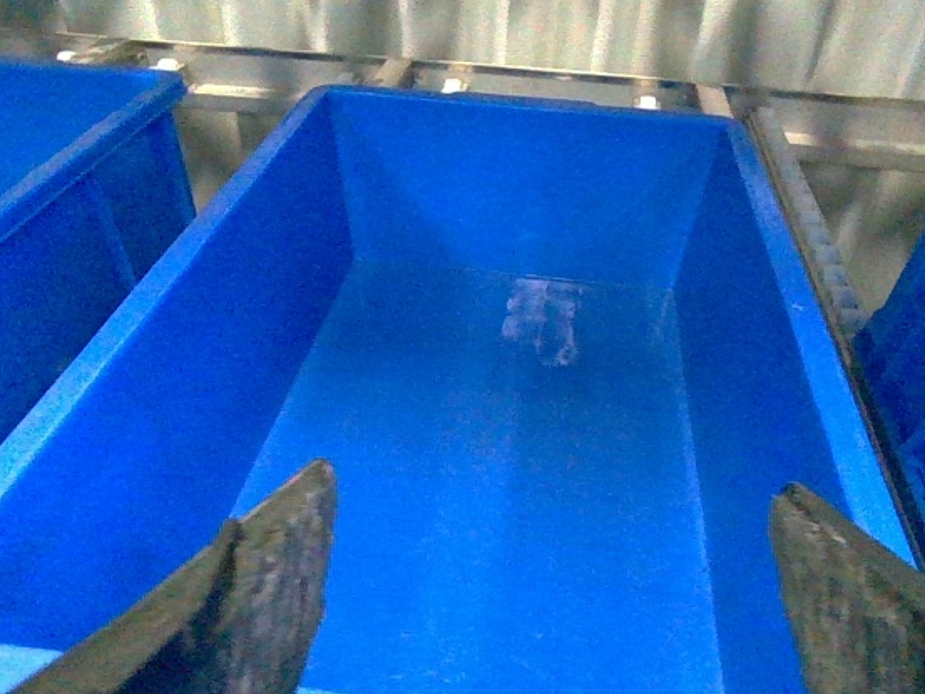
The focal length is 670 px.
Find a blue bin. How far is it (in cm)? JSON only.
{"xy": [534, 315], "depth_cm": 61.8}
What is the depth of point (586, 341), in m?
0.591
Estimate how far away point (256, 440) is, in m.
0.466
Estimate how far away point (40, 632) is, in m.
0.264
